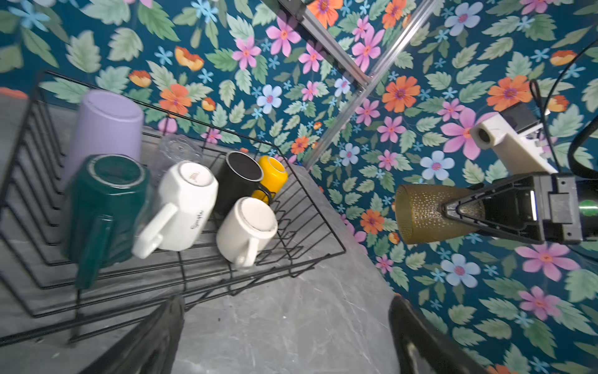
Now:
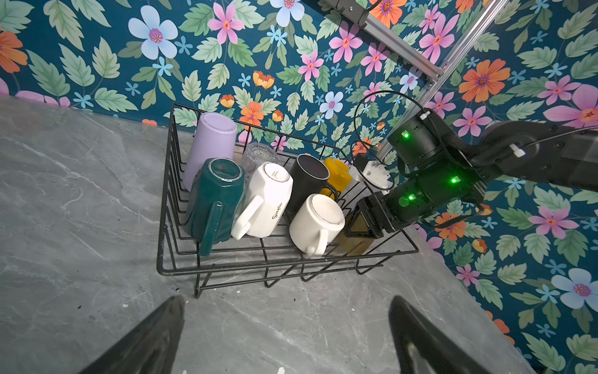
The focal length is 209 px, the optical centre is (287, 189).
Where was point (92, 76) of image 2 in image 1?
out of view
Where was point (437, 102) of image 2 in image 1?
[365, 108]
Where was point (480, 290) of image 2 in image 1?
[393, 276]
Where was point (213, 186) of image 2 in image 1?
[96, 195]
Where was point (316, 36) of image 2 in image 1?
[252, 21]
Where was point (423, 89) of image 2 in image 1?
[354, 94]
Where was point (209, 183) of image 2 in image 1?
[89, 190]
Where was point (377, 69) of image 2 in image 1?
[315, 69]
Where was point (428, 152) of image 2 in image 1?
moved
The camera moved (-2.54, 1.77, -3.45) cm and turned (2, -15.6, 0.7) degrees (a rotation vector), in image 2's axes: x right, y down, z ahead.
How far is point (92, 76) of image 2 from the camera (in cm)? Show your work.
In image 1: out of view, so can't triangulate
Estimated depth ~ 44.3 cm
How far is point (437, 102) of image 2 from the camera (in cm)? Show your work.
In image 1: (365, 108)
Lens distortion: small
Corrected for the turn = (365, 108) rotated by (-2, 15.6, -0.7) degrees = (436, 103)
Disparity in x = 436 - 437 = -1 px, too small to triangulate
Estimated depth ~ 75.8 cm
